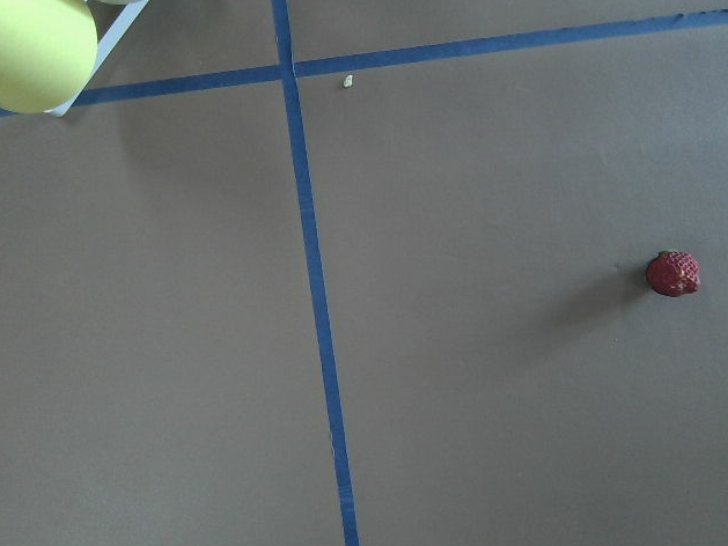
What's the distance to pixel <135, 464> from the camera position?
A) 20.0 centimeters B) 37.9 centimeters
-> B
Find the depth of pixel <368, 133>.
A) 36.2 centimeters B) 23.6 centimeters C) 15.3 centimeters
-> A
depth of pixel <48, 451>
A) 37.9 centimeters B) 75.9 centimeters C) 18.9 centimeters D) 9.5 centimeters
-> A
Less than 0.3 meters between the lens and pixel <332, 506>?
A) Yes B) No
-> B
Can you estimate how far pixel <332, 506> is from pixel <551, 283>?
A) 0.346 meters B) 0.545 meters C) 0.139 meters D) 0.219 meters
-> D
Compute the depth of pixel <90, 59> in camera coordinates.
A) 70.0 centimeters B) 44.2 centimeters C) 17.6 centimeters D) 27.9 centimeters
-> D
